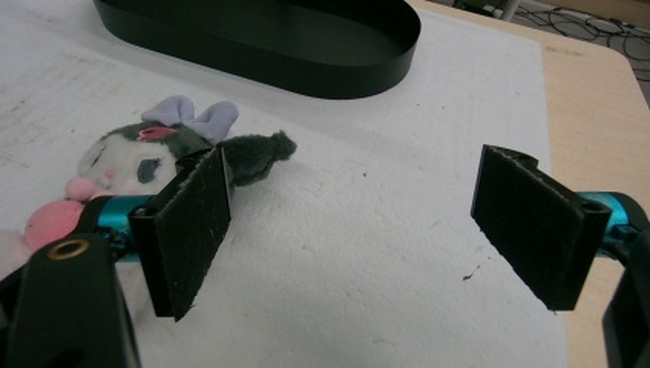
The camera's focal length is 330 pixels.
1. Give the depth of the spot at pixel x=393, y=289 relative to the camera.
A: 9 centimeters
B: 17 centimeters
B
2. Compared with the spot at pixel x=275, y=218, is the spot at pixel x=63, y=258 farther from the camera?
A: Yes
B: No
B
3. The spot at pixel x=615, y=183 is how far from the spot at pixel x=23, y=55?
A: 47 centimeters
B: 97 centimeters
A
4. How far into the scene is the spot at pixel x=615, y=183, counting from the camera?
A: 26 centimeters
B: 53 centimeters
A
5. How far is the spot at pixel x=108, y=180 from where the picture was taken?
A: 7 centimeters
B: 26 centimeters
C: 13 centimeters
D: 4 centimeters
C
